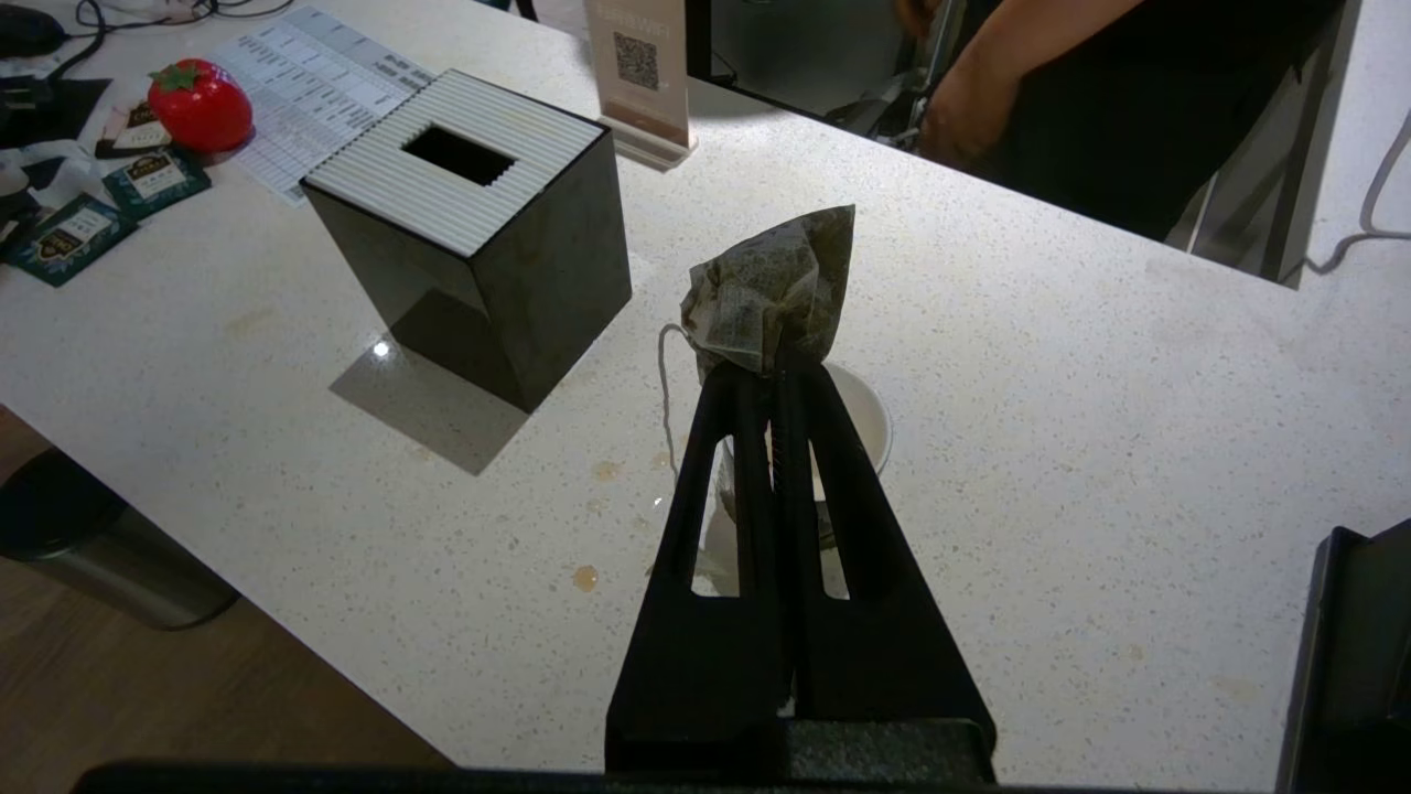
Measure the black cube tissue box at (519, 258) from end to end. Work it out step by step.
Real span ≈ 19.5 cm
Edge pixels: (404, 102), (586, 349)
Span in pixels = √((586 - 404)² + (349 - 102)²) = 307 px
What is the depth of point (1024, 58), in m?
0.637
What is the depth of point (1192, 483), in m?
0.451
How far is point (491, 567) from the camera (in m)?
0.440
